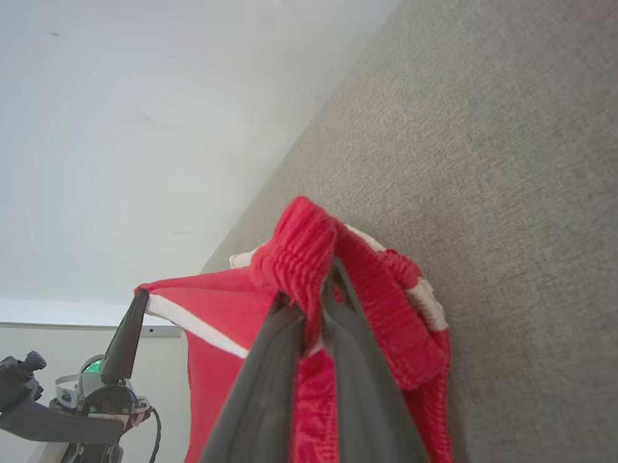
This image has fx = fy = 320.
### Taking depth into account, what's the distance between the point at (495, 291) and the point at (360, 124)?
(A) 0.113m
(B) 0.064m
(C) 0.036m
A

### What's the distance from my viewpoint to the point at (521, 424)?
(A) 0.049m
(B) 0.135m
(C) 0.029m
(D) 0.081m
D

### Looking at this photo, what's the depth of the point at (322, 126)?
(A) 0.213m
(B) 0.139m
A

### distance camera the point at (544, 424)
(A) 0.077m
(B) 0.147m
A

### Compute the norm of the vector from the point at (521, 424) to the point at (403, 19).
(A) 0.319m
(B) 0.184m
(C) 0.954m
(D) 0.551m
B

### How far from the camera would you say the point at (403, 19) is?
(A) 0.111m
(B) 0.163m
B

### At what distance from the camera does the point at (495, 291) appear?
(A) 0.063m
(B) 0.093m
B

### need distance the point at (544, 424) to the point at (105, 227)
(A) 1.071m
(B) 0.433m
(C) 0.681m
C

